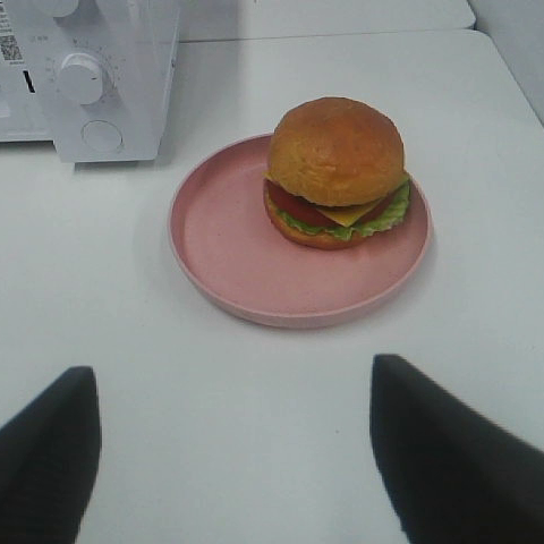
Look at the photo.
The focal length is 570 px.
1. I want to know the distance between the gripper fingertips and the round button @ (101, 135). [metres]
0.424 m.
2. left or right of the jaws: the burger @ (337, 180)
Right.
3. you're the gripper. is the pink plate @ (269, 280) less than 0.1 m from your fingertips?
No.
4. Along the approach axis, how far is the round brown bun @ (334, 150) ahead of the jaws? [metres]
0.304 m.
